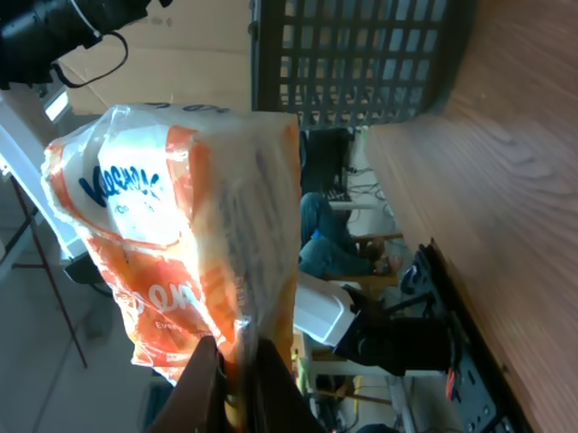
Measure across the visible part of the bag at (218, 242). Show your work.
Physical size: about 5.4 cm
Edge pixels: (84, 242), (299, 242)
Size in the image = 299 - 84 = 215 px
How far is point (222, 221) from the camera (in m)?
0.076
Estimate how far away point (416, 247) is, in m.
0.630
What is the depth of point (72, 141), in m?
0.090
